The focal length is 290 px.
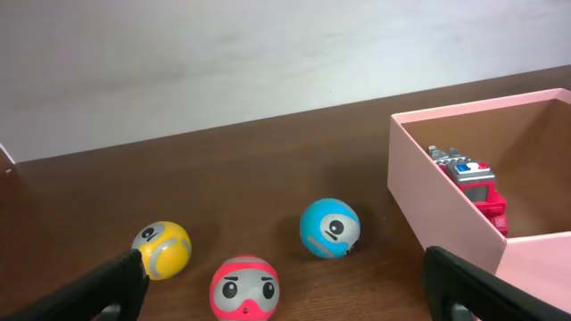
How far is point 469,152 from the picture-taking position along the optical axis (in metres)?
0.347

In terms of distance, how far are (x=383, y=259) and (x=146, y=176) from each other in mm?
395

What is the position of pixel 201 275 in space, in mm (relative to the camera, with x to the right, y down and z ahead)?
(-90, 120, 303)

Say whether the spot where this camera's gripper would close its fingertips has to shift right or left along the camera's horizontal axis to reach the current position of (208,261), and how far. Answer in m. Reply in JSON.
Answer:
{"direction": "left", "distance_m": 0.085}

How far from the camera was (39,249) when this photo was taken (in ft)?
1.230

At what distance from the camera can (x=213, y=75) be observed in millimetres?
562

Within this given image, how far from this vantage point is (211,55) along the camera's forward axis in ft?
1.784

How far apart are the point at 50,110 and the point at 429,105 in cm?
74.2

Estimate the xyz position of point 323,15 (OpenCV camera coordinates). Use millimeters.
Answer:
(67, -266, 526)

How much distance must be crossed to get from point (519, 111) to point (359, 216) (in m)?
0.213

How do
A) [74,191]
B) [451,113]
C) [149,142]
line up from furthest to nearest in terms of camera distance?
1. [149,142]
2. [74,191]
3. [451,113]

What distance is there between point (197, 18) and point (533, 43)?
2.177 feet

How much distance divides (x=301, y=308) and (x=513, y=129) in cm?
30.9

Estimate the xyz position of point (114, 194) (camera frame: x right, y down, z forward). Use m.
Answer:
(-0.274, 0.054, 0.458)

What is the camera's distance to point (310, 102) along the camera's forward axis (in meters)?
0.607

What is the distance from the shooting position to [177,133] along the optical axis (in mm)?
615

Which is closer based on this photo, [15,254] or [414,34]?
[15,254]

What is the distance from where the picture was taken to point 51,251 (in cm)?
36.8

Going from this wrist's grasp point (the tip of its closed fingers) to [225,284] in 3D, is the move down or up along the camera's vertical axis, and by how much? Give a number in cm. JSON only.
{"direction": "down", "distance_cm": 6.2}

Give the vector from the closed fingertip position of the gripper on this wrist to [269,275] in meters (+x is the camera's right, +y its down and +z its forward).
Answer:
(-0.013, 0.059, 0.138)

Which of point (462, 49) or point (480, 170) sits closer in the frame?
point (480, 170)

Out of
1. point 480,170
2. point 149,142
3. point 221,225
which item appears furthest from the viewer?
point 149,142

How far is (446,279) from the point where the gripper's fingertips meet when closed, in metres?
0.048

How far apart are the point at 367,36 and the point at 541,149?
342 millimetres

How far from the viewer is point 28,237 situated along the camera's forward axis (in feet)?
1.313

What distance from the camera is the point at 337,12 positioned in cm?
52.5

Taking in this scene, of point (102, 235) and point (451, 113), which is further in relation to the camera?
point (102, 235)
